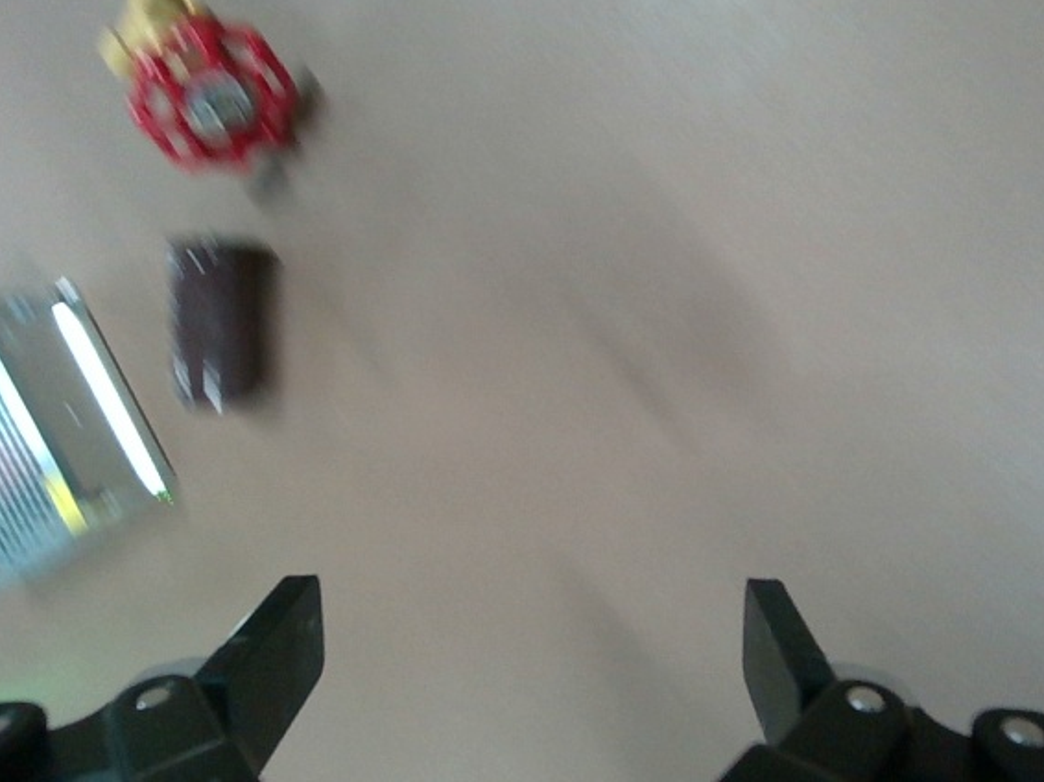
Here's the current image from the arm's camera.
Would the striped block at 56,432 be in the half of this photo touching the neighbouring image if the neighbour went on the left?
Yes

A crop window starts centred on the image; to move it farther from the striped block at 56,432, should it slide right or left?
Right

